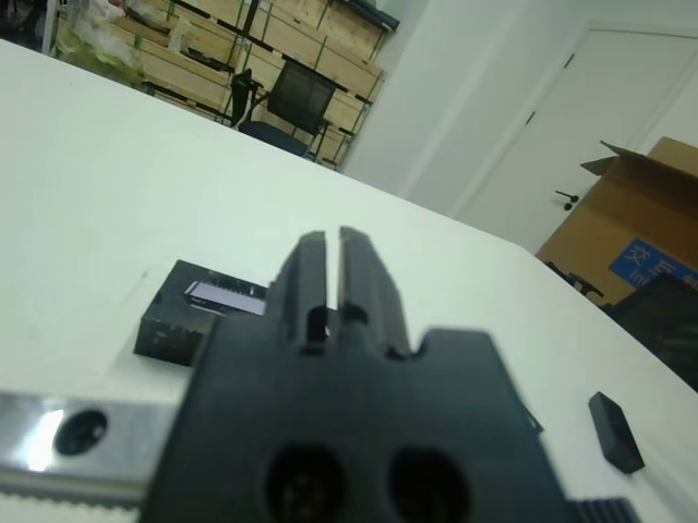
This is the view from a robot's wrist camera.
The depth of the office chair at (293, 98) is 2.3 meters.
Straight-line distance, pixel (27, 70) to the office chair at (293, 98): 2.1 meters.
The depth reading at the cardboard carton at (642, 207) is 1.7 meters.
